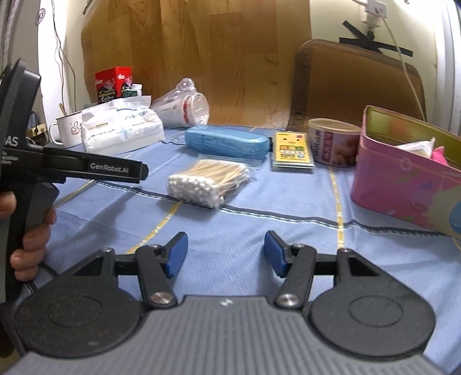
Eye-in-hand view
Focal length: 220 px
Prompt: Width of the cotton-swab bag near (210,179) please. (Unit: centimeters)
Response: 6.9 centimeters wide.

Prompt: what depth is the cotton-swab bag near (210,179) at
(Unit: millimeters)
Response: Looks like 206 millimeters.

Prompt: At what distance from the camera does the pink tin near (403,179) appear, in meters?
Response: Close to 0.151 meters.

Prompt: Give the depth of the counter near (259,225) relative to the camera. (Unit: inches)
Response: Estimated at 7.2 inches.

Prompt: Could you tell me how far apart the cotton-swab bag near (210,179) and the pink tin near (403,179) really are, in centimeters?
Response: Approximately 19.1 centimeters.

